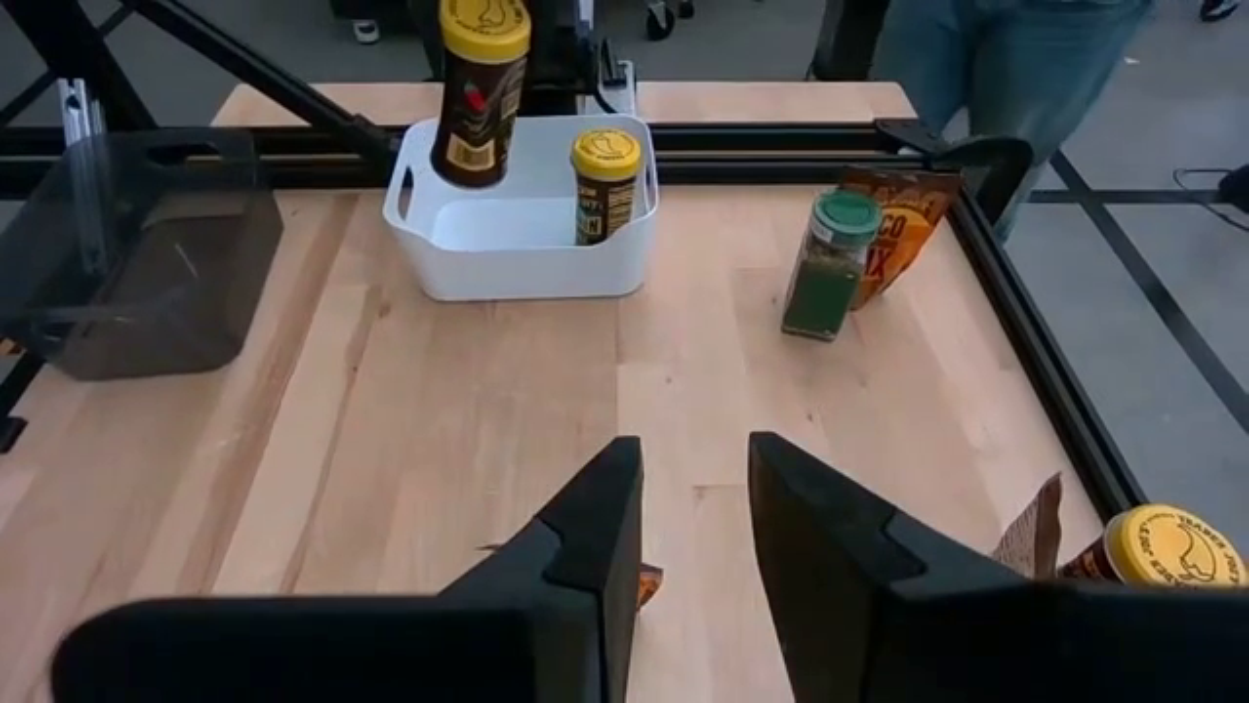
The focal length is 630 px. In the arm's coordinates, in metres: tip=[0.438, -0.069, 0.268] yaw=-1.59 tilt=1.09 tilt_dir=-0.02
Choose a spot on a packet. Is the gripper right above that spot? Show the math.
Packet: pixel (912, 194)
Going straight down, the gripper lands: below the picture
Offset right in the picture ≈ 0.181 m
Offset up in the picture ≈ 0.303 m
Picture right, in the arm's axes = (cos(yaw), sin(yaw)) = (cos(-1.59), sin(-1.59)) = (-0.019, -1.000)
Picture up, in the arm's axes = (-sin(yaw), cos(yaw)) = (1.000, -0.019)
Move = offset right * picture right + offset up * picture up = 0.181 * (-0.019, -1.000) + 0.303 * (1.000, -0.019) = (0.300, -0.187) m
New position = tip + move = (0.438, -0.069) + (0.300, -0.187) = (0.738, -0.256) m
Distance to move = sqrt(0.300^2 + (-0.187)^2) = 0.354 m
Lined up (within 0.02 m)? 0.354 >= 0.02, so no
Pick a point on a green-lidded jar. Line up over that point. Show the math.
Green-lidded jar: pixel (844, 225)
Going straight down, the gripper lands: below the picture
Offset right in the picture ≈ 0.128 m
Offset up in the picture ≈ 0.271 m
Picture right, in the arm's axes = (cos(yaw), sin(yaw)) = (cos(-1.59), sin(-1.59)) = (-0.019, -1.000)
Picture up, in the arm's axes = (-sin(yaw), cos(yaw)) = (1.000, -0.019)
Move = offset right * picture right + offset up * picture up = 0.128 * (-0.019, -1.000) + 0.271 * (1.000, -0.019) = (0.269, -0.133) m
New position = tip + move = (0.438, -0.069) + (0.269, -0.133) = (0.707, -0.202) m
Distance to move = sqrt(0.269^2 + (-0.133)^2) = 0.300 m
Lined up already (within 0.02 m)? 0.300 >= 0.02, so no
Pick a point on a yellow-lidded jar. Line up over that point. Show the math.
Yellow-lidded jar: pixel (605, 147)
Going straight down, the gripper lands: below the picture
Offset right in the picture ≈ -0.026 m
Offset up in the picture ≈ 0.342 m
Picture right, in the arm's axes = (cos(yaw), sin(yaw)) = (cos(-1.59), sin(-1.59)) = (-0.019, -1.000)
Picture up, in the arm's axes = (-sin(yaw), cos(yaw)) = (1.000, -0.019)
Move = offset right * picture right + offset up * picture up = -0.026 * (-0.019, -1.000) + 0.342 * (1.000, -0.019) = (0.342, 0.020) m
New position = tip + move = (0.438, -0.069) + (0.342, 0.020) = (0.780, -0.049) m
Distance to move = sqrt(0.342^2 + 0.020^2) = 0.343 m
Lined up already (within 0.02 m)? 0.343 >= 0.02, so no
